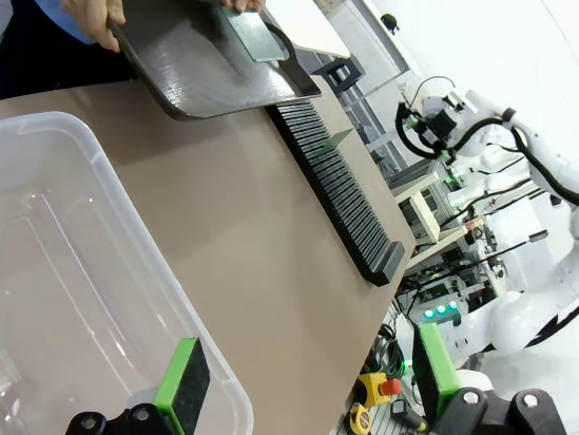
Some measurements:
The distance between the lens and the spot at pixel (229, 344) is 44.8 cm.
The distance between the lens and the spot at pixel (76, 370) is 29.2 cm.
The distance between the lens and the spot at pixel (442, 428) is 7.7 cm.
